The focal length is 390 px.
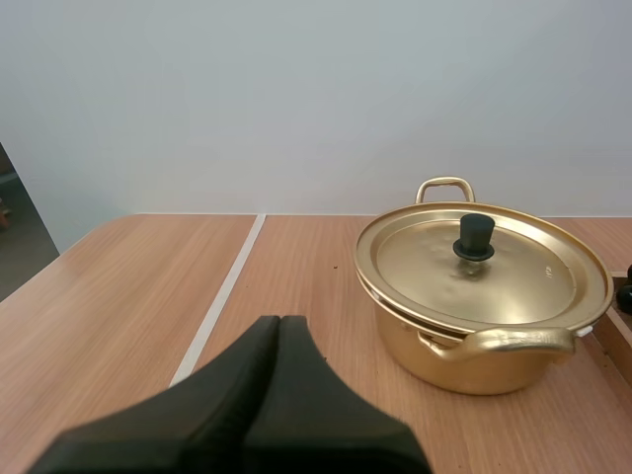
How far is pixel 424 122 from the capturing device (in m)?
0.43

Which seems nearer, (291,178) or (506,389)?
(506,389)

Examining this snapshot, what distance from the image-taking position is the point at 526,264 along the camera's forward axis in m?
0.27

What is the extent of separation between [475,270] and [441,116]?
229 mm

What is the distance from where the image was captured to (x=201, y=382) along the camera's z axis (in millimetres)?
75

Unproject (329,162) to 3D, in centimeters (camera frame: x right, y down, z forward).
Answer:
(0.8, -8.9, 46.6)

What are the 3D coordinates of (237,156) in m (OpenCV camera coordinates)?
(-0.106, -0.098, 0.474)

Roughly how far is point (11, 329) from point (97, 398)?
0.456 ft

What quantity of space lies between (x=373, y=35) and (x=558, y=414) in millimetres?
363

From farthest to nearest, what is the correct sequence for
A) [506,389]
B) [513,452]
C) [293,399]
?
1. [506,389]
2. [513,452]
3. [293,399]

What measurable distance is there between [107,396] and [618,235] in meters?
0.52

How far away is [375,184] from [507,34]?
0.20 meters

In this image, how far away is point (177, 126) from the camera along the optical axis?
18.17 inches

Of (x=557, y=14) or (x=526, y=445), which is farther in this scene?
(x=557, y=14)

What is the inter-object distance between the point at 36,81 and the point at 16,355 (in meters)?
0.33

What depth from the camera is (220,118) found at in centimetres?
45.1

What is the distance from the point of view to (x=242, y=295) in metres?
0.36

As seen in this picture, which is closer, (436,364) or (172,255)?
(436,364)

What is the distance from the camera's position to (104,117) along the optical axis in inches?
18.26

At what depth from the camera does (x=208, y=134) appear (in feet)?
1.52

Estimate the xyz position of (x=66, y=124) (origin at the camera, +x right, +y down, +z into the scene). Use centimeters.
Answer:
(-32.0, -13.9, 47.5)

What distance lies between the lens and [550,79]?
0.39 m

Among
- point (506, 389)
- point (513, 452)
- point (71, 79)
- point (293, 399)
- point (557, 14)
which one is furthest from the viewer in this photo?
point (71, 79)
